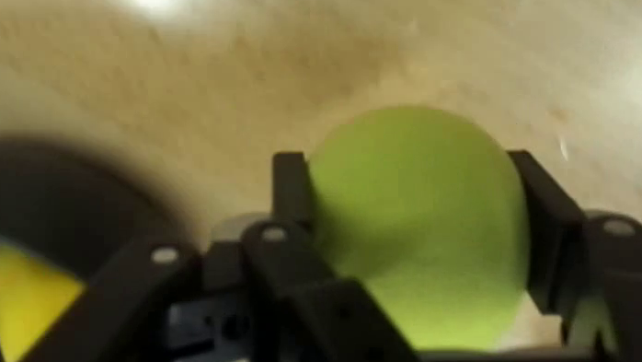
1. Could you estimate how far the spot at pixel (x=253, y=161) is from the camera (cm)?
23.1 centimetres
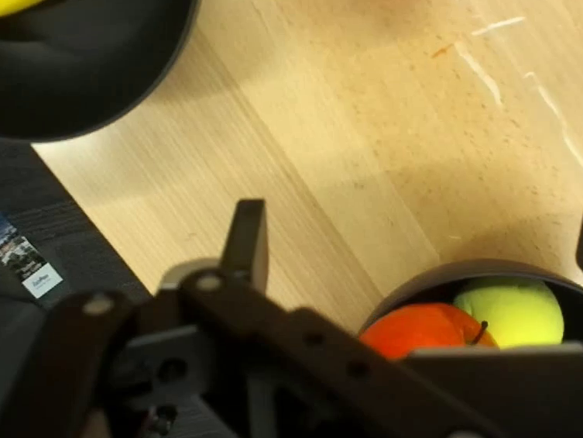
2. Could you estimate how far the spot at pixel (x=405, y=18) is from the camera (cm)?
31.2 centimetres
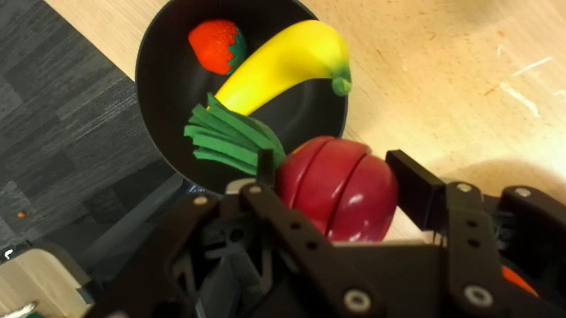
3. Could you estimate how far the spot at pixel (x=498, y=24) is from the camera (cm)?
26.0 centimetres
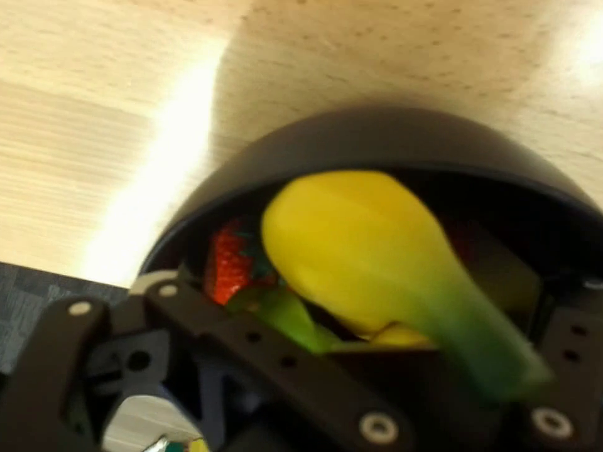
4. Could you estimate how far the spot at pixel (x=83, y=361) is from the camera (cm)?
8.9 centimetres
